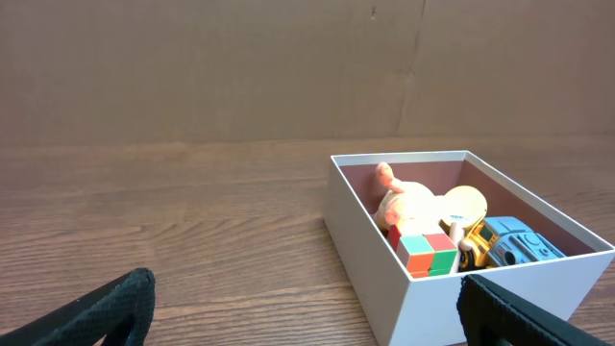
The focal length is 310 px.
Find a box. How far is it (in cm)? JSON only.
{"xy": [408, 306], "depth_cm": 22.0}
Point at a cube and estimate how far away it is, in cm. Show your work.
Pixel: (415, 253)
Opposite edges: (415, 235), (415, 272)
Apparent span = 272 - 235 = 37 px
Physical span: about 3.5 cm
Depth = focal length * physical span / apparent span = 310 * 3.5 / 37 = 29.3 cm
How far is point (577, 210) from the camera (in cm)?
47.0
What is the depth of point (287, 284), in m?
0.310
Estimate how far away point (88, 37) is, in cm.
46.8
